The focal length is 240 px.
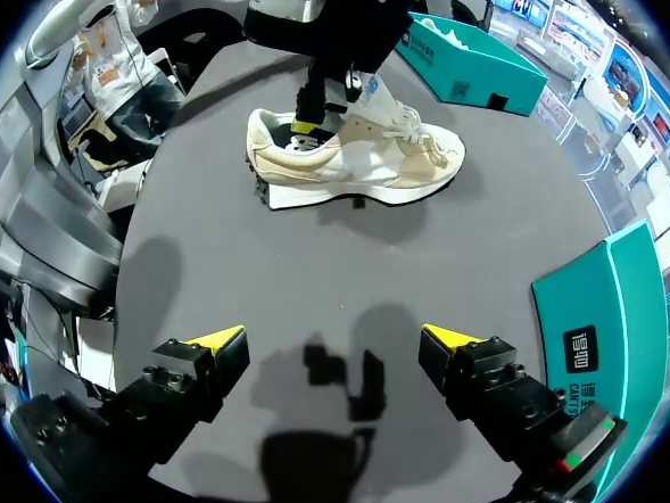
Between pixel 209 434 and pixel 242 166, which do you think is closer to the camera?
pixel 209 434

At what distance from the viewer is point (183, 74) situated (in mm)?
1353

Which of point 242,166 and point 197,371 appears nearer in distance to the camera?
point 197,371

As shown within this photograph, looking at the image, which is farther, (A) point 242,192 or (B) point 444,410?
(A) point 242,192

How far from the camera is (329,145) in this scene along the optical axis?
0.23 m

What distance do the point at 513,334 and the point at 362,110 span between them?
0.31 m

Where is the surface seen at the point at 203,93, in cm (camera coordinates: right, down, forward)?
(-34.6, -40.9, 46.2)

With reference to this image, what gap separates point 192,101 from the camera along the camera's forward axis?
1.474ft

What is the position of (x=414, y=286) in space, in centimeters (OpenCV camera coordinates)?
(9.0, 4.0, 26.1)

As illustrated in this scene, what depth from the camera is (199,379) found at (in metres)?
0.06

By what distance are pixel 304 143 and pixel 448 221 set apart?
20.6cm

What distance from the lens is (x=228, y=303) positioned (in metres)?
0.26

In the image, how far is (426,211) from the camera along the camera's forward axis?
0.30m

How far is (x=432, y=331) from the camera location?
0.10 m

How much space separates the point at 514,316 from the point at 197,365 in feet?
1.07

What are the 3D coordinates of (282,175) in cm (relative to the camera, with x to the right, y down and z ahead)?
(-5.9, -8.4, 25.6)

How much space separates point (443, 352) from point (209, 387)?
91mm

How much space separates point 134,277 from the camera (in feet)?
0.89

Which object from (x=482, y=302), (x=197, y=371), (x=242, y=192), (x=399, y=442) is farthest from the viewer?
(x=242, y=192)

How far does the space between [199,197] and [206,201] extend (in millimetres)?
19

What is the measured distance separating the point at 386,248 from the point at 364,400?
0.567 ft

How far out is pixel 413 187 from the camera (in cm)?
28.3

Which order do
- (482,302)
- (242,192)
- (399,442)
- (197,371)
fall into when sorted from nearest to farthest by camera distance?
(197,371)
(399,442)
(482,302)
(242,192)
